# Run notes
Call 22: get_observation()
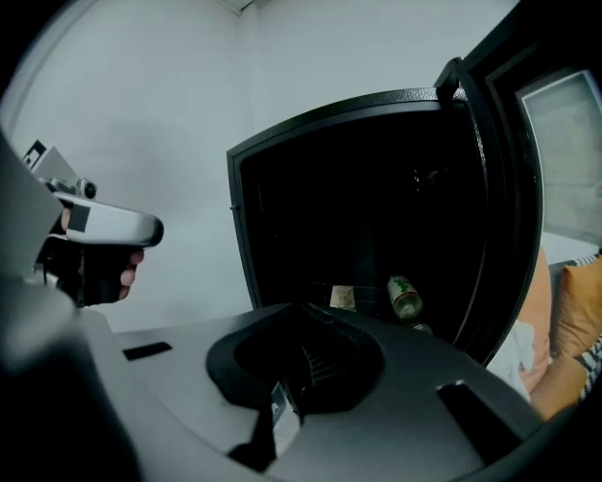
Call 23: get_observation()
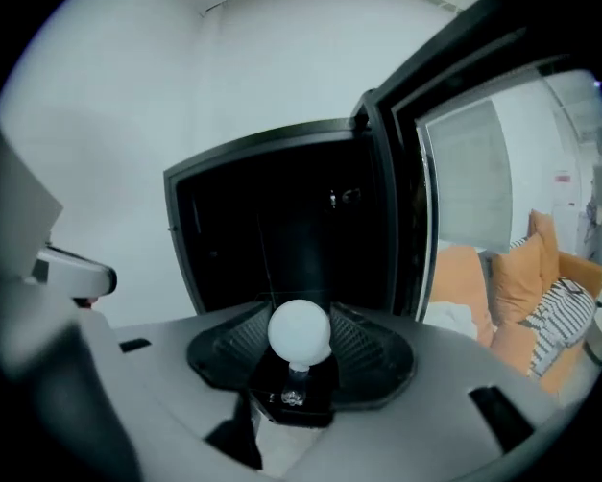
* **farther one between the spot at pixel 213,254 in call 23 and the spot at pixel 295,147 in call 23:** The spot at pixel 213,254 in call 23
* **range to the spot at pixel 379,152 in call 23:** 12.3 centimeters
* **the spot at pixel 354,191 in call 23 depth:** 20.2 centimeters
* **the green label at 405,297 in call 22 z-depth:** 24.8 centimeters
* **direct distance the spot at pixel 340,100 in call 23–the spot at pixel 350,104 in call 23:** 4.0 centimeters
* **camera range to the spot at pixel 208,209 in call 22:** 52.0 centimeters
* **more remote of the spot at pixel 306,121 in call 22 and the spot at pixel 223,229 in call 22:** The spot at pixel 223,229 in call 22
